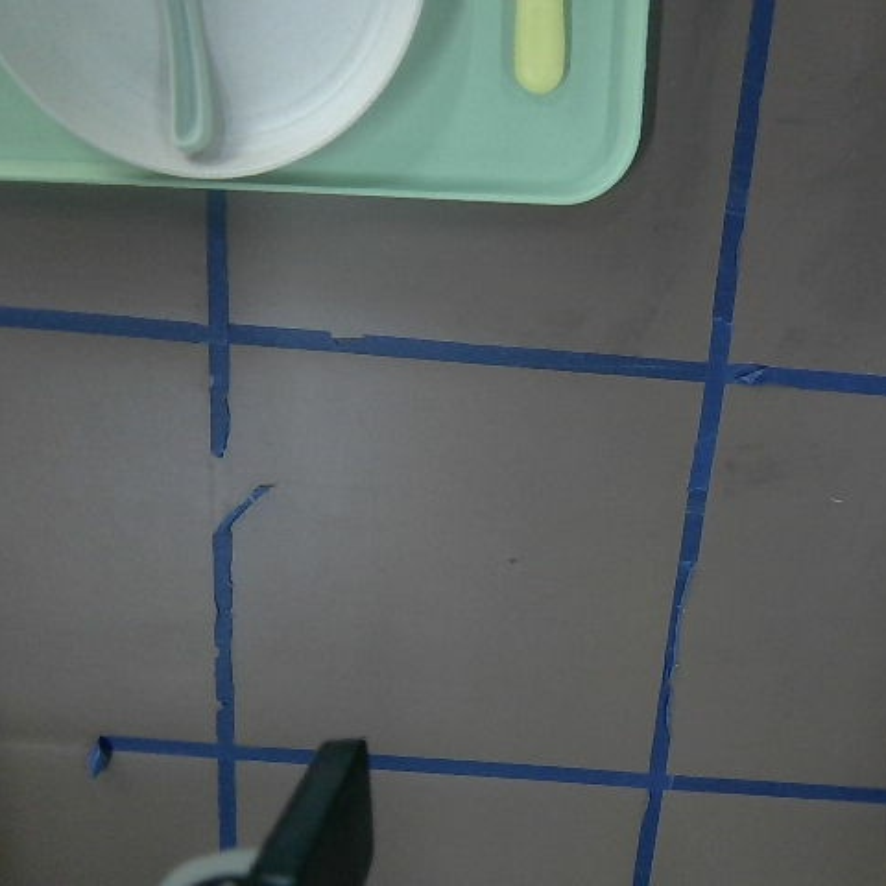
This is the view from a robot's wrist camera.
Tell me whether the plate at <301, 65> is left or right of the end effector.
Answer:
left
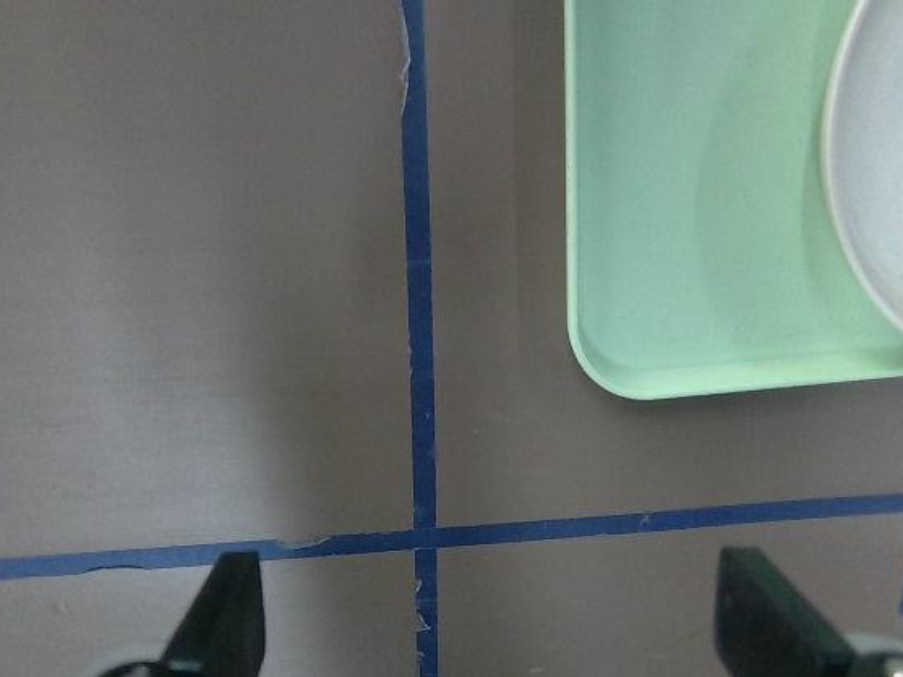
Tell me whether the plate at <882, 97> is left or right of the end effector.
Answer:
right
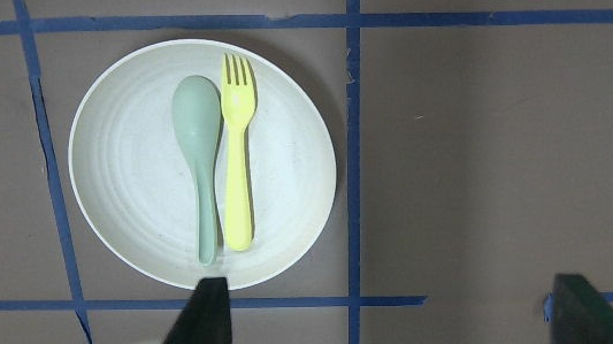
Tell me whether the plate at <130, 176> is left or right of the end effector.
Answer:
left
